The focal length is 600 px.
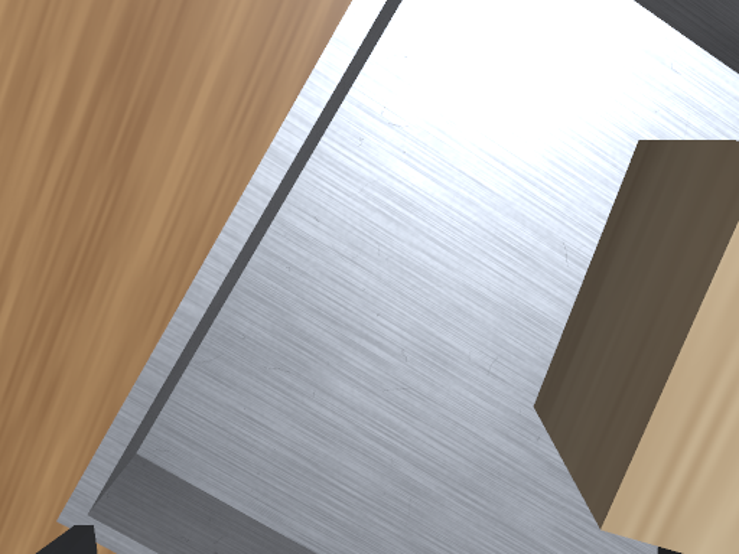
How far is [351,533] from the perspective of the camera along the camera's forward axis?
113 mm

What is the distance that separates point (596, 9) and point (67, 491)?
5.01 inches

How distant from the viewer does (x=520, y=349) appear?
0.341 ft

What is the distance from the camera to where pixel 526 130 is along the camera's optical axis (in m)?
0.095

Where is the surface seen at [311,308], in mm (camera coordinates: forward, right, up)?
(103, -10, -5)

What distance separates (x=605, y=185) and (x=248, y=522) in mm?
87

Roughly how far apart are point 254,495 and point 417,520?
3.1 cm

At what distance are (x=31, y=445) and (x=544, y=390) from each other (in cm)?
9.6

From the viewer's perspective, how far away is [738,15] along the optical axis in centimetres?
7.7

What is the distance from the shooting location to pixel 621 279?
0.285 feet

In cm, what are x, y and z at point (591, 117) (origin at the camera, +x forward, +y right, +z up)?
(9.5, 3.5, 2.5)

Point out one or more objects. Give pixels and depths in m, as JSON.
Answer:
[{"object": "tray", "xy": [407, 287], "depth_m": 0.102}]

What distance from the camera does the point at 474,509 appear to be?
0.111 metres

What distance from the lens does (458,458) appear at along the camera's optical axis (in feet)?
0.357

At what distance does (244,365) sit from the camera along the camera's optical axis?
106 millimetres
